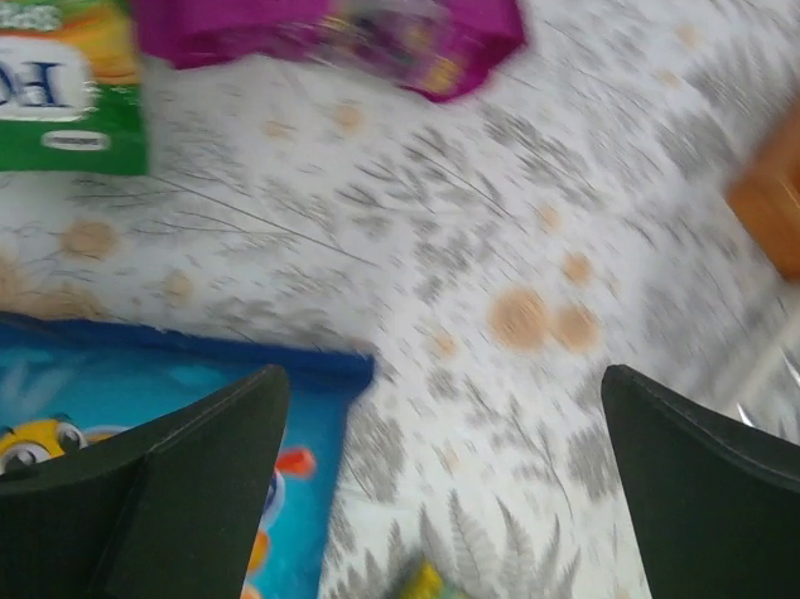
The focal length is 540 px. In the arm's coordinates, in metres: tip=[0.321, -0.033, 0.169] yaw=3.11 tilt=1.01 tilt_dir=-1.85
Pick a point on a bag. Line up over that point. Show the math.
Bag: pixel (27, 59)
Spot straight below the gripper: (350, 361)
Error right in the image ≈ -0.146 m
Error up in the image ≈ 0.131 m
Image right, in the arm's axes = (cos(yaw), sin(yaw)) = (cos(3.11), sin(3.11)) = (-1.000, 0.032)
Image up, in the arm's axes = (-sin(yaw), cos(yaw)) = (-0.032, -1.000)
Move = error right × image right + error up × image up = -0.146 × (-1.000, 0.032) + 0.131 × (-0.032, -1.000) = (0.142, -0.136) m
Goal = tip + move = (0.321, -0.033) + (0.142, -0.136) = (0.463, -0.169) m
Length of the move = √(0.142² + (-0.136)²) = 0.197 m
Lined up before moving (within 0.02 m)? 0.197 ≥ 0.02, so no
